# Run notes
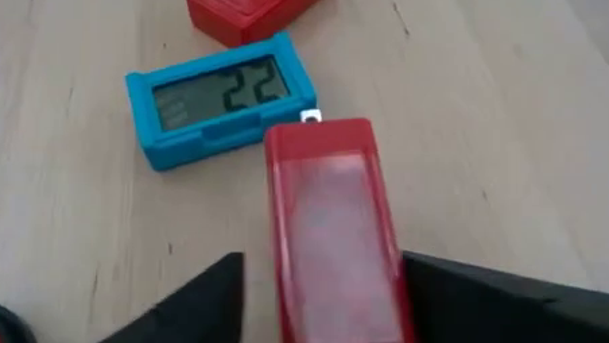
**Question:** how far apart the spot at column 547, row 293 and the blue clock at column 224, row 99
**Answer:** 11.8 centimetres.

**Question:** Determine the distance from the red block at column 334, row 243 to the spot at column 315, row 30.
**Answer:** 12.2 centimetres.

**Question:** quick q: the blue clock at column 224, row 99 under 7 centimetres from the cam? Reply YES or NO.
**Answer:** NO.

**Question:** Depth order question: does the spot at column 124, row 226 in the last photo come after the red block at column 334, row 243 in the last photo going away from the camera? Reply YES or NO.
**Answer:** YES.

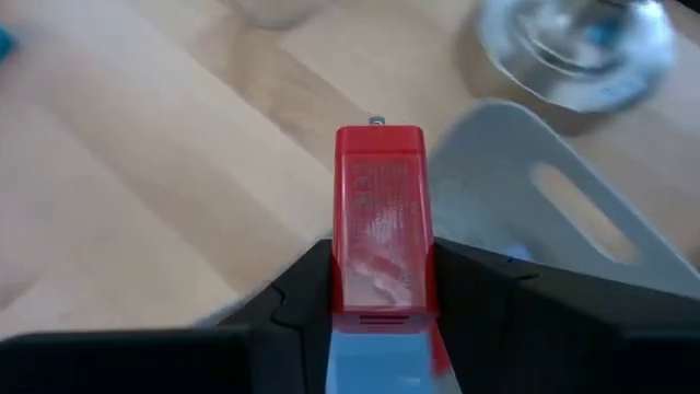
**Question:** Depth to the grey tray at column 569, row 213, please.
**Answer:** 17.5 centimetres.

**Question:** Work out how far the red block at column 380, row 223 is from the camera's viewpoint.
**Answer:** 9.3 centimetres.

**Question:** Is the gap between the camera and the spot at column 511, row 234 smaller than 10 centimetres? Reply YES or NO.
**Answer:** NO.

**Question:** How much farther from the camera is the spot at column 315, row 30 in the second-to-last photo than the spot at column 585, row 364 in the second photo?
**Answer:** 15.0 centimetres.

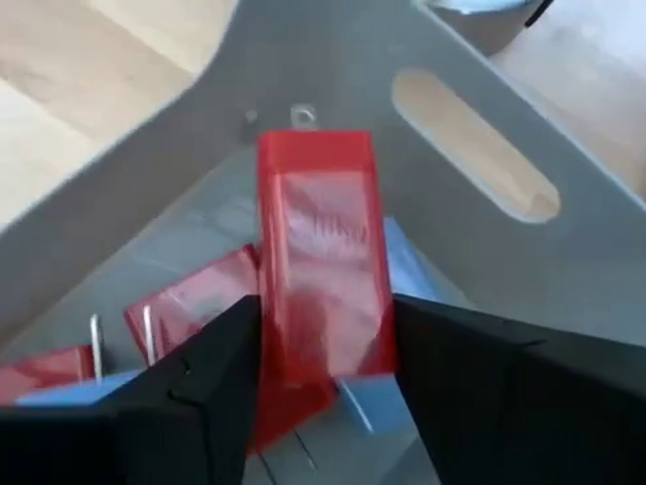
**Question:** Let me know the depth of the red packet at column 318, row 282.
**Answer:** 9.5 centimetres.

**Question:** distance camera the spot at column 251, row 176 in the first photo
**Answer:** 15.4 centimetres.

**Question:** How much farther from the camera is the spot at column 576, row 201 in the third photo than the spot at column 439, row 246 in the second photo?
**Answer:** 2.6 centimetres.

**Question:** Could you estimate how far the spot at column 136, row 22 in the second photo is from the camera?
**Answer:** 26.0 centimetres.

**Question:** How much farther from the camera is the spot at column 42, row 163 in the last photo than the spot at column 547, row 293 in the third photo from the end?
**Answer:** 8.7 centimetres.

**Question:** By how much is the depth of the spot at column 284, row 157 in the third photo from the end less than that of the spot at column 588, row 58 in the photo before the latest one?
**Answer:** 10.3 centimetres.

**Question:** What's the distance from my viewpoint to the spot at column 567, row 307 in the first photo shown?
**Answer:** 6.2 centimetres.

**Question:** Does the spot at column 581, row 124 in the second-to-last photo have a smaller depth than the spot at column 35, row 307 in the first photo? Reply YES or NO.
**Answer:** NO.

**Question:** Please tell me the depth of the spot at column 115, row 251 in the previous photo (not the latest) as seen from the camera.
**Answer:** 21.3 centimetres.

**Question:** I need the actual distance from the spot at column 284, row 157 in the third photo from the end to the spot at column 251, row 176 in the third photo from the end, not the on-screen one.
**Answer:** 4.9 centimetres.

